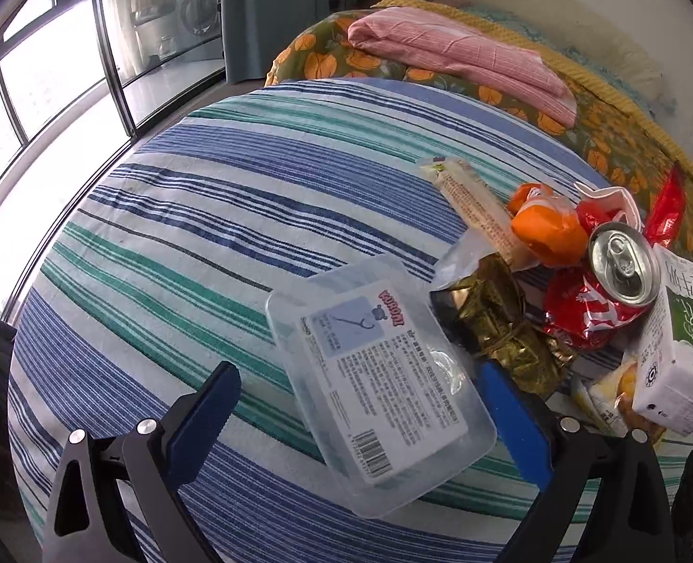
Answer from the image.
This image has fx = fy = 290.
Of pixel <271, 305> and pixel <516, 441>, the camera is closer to pixel <516, 441>.
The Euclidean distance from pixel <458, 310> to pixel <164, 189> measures 0.205 m.
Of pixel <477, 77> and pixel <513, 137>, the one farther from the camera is pixel <477, 77>.
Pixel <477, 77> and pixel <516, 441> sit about 0.416 m from each other.
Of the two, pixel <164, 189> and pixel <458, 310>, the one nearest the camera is pixel <458, 310>.
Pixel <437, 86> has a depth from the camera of 0.305 m.
